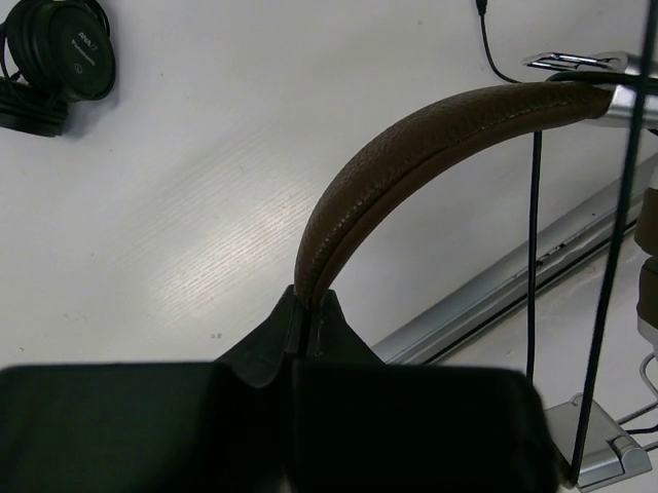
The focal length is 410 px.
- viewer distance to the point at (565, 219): 330 millimeters.
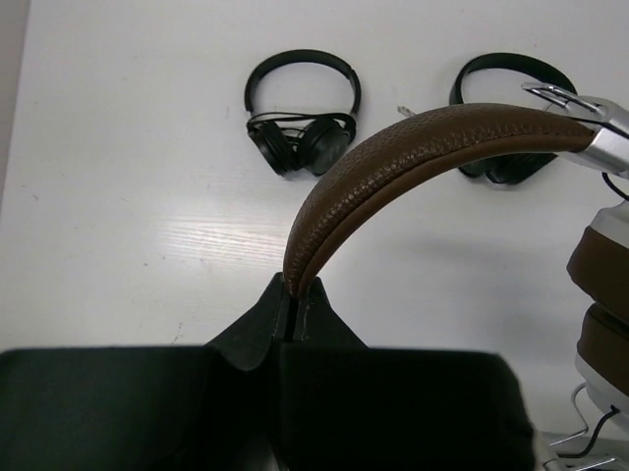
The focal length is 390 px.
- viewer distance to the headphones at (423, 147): 105 millimeters.
